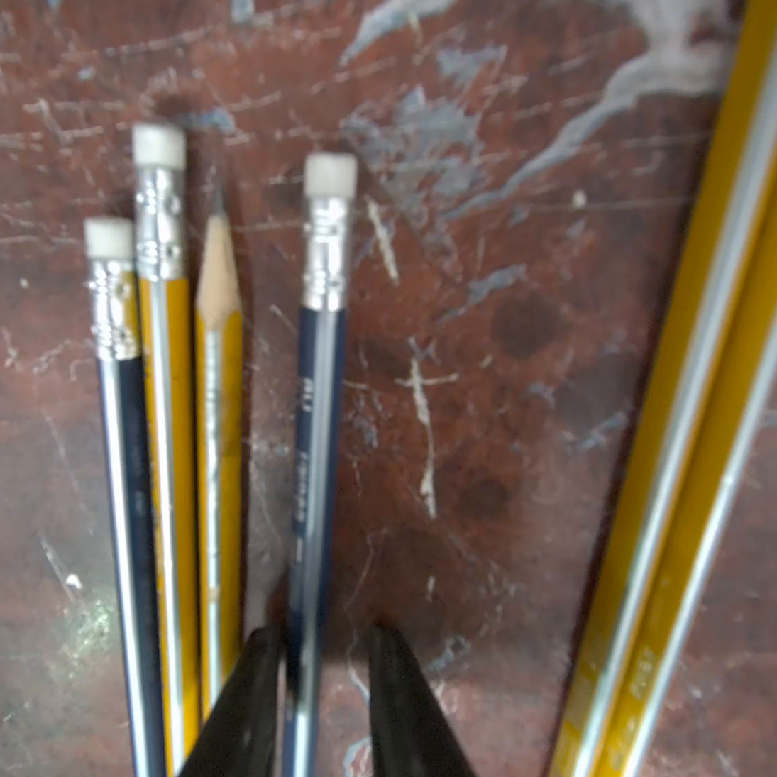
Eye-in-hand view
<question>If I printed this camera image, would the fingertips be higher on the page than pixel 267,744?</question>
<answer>yes</answer>
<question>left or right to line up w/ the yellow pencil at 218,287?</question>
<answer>left</answer>
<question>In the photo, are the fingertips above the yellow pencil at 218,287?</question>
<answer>no</answer>
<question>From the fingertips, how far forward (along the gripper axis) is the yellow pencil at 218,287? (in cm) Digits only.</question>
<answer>0.7</answer>
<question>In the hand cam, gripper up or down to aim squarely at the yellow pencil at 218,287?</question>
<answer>up</answer>
